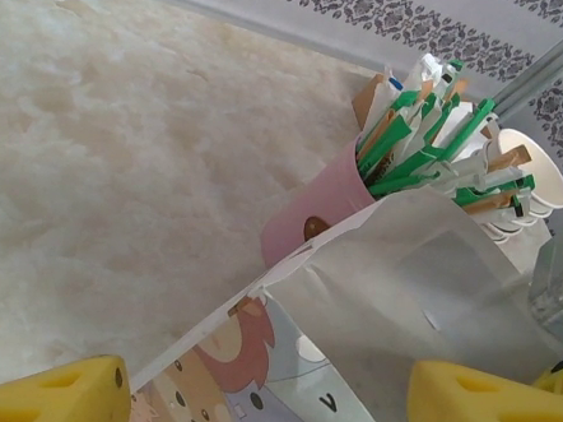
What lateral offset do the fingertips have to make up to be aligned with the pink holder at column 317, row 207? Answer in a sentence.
With respect to the gripper tips, the lateral displacement of the pink holder at column 317, row 207 is 1.7 inches to the right.
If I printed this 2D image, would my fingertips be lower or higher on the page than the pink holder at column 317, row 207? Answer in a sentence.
In the 2D image, the fingertips appear lower than the pink holder at column 317, row 207.
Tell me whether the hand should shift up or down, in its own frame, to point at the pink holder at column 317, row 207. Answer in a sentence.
In the gripper's frame, pointing straight at the pink holder at column 317, row 207 requires the gripper to move down.
